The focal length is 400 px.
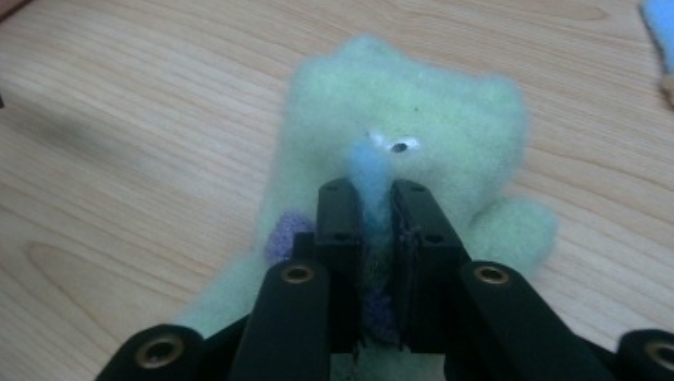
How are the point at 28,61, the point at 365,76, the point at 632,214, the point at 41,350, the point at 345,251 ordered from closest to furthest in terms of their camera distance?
the point at 345,251 → the point at 365,76 → the point at 41,350 → the point at 632,214 → the point at 28,61

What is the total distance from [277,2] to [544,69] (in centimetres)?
13.3

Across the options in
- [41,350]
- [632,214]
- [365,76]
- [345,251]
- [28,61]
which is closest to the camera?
[345,251]

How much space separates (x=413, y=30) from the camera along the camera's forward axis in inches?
7.69

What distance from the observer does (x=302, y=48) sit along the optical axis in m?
0.188

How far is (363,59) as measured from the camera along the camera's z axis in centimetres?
10.4

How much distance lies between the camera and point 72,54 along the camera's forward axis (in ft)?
0.603

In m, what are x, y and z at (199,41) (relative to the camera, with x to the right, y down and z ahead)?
(-0.065, -0.071, 0.189)

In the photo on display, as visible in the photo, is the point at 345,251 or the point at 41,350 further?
the point at 41,350

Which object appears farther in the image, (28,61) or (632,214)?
(28,61)

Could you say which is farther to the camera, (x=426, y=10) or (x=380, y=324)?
(x=426, y=10)

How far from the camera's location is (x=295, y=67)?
181 millimetres

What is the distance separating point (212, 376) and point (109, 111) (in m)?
0.149

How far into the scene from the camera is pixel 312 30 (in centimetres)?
19.4

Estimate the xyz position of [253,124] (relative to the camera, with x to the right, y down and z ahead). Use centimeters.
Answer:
(-3.4, -2.7, 16.4)

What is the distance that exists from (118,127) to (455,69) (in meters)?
0.147

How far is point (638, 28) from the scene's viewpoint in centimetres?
19.8

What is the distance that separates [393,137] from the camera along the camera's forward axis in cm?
9.2

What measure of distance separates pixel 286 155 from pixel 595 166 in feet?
0.418

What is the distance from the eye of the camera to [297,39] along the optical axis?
0.625 ft

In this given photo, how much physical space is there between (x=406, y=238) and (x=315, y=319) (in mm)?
25

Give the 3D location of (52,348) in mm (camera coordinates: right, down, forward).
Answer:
(-87, 48, 119)
